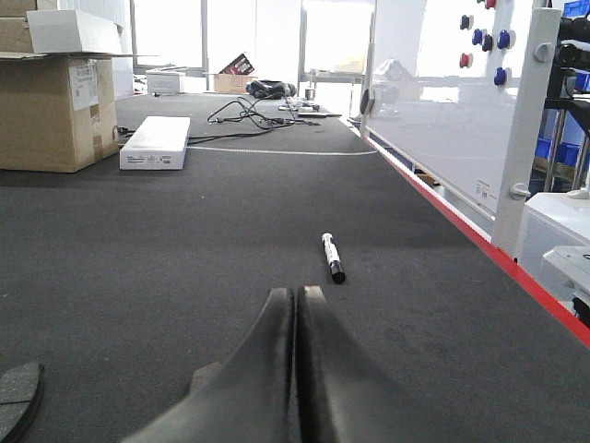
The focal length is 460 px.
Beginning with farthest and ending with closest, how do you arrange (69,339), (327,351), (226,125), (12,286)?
(226,125) > (12,286) > (69,339) > (327,351)

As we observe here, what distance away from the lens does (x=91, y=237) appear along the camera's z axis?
2.226 feet

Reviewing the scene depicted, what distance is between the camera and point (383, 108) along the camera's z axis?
1.557 m

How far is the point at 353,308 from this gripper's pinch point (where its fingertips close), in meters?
0.411

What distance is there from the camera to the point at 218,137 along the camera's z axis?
5.013ft

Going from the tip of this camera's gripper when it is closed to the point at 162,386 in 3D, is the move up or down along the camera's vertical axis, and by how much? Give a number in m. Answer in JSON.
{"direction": "down", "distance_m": 0.121}

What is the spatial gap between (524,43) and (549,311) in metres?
0.402

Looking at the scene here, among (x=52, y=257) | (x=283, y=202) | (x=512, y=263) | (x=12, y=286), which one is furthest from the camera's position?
(x=283, y=202)

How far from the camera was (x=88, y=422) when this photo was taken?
34.6 cm

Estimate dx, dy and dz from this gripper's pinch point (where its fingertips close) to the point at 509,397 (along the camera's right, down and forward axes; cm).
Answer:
(18.2, 13.2, 27.3)

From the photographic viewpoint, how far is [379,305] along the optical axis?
1.727 ft

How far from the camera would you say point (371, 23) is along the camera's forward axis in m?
1.795

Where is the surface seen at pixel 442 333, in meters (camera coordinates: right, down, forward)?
(0.152, 0.132, 0.479)

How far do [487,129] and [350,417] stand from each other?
2.649 ft

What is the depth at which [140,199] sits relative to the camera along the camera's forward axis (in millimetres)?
859

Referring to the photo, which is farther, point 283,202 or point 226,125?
point 226,125

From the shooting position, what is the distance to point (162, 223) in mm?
746

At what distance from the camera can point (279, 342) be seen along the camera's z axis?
0.292ft

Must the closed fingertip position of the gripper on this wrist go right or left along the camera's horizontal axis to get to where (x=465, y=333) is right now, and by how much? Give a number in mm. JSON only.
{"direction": "right", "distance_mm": 177}

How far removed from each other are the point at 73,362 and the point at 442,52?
3.122 ft

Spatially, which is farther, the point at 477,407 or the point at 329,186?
the point at 329,186

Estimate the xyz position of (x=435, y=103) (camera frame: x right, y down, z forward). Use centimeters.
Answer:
(32.1, -23.8, 105.6)

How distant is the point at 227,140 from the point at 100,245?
892mm

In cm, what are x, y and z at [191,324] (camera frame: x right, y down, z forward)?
(-10.8, 12.2, 47.3)

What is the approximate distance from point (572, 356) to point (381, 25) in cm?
145.6

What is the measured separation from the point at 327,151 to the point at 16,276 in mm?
963

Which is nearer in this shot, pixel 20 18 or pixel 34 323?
pixel 34 323
